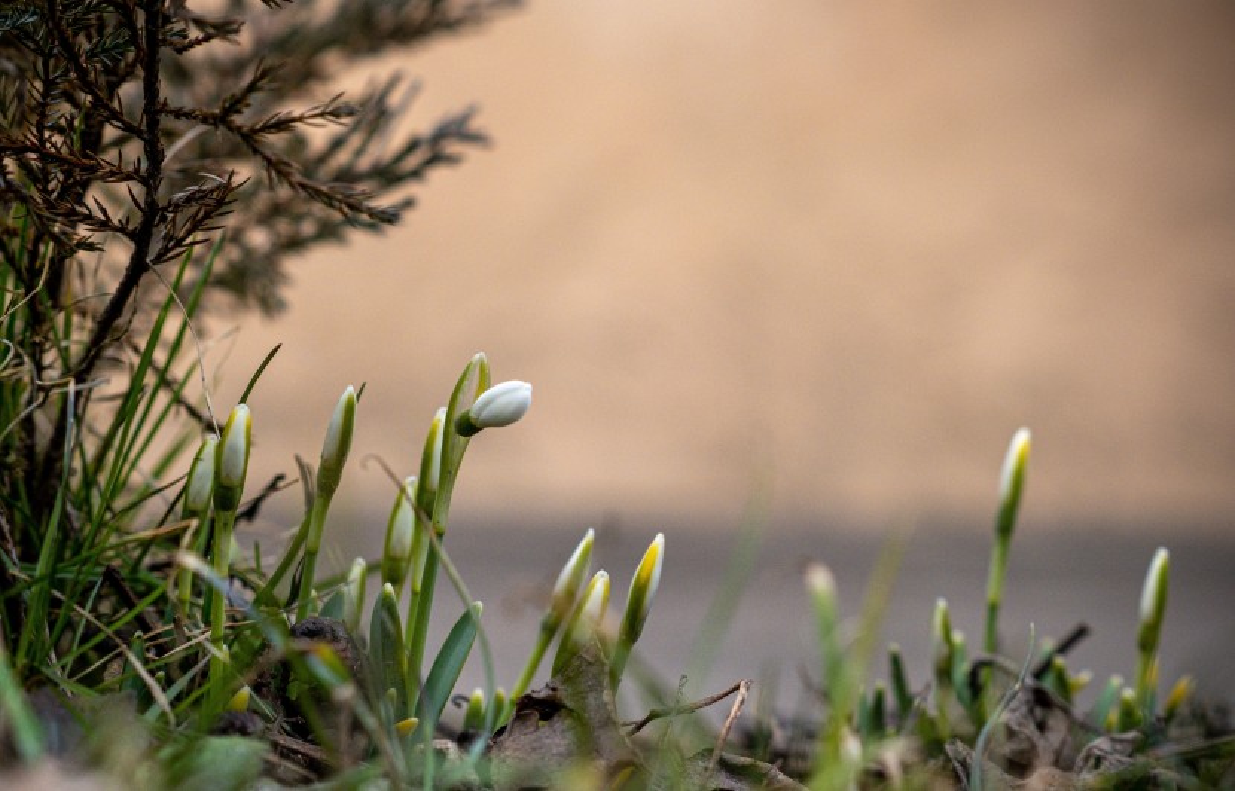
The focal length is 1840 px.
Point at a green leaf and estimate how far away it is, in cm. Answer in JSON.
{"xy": [389, 650], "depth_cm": 44.0}
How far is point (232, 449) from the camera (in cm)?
42.1
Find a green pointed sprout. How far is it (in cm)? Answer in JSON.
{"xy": [439, 498], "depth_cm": 44.9}
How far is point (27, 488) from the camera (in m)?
0.505
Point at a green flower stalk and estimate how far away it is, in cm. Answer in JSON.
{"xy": [225, 524], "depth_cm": 43.5}
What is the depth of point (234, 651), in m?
0.431
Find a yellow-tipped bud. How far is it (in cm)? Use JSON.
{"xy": [1012, 480], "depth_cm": 54.8}
